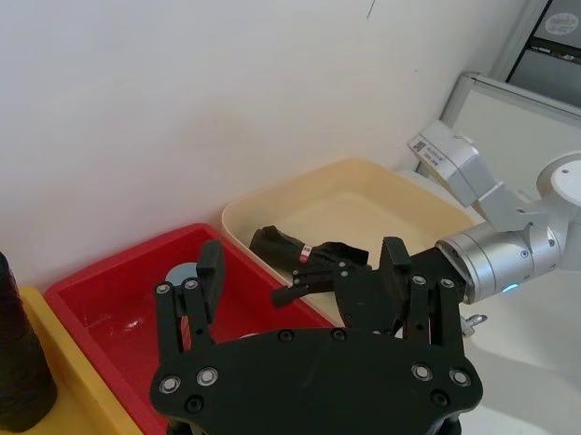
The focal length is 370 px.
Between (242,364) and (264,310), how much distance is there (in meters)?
0.310

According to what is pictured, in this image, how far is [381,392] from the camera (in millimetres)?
103

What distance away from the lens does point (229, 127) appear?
415mm

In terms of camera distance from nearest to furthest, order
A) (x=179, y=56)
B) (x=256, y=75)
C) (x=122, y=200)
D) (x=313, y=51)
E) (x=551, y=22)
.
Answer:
(x=179, y=56)
(x=122, y=200)
(x=256, y=75)
(x=313, y=51)
(x=551, y=22)

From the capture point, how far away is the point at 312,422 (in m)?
0.097

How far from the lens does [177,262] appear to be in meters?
0.436

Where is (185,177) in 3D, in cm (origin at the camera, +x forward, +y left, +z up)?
(40.4, 11.6, 4.4)

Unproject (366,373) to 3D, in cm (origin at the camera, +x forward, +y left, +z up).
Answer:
(10.8, -2.3, -4.6)

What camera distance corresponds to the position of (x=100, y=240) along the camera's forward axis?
359mm

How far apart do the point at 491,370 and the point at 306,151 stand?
0.402 metres

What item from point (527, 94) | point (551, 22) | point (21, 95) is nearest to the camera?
point (21, 95)

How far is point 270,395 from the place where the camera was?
0.337 feet

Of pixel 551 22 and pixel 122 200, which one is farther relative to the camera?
pixel 551 22

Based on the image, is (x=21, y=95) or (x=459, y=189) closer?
(x=459, y=189)

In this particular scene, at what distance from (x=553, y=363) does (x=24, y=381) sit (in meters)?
0.640

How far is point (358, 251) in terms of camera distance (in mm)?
532

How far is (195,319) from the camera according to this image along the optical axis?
0.140 meters

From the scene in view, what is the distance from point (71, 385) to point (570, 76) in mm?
1308

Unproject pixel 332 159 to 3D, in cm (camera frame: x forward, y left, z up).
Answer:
(65.1, -7.4, 10.2)

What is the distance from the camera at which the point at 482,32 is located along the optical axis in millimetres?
840

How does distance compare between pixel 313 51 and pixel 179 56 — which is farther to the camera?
pixel 313 51

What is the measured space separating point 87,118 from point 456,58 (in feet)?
2.616

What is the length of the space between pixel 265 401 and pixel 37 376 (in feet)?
0.860
